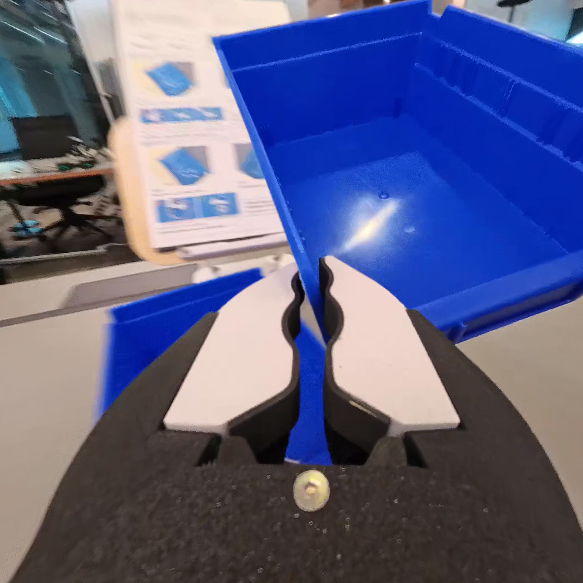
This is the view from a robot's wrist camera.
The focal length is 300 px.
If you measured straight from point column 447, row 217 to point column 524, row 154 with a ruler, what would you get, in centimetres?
6.9cm
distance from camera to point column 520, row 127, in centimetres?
20.8cm
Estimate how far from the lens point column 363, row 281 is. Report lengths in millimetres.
106mm
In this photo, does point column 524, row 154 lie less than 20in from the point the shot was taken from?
yes
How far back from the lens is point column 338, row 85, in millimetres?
293mm
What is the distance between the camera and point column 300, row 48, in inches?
10.6in
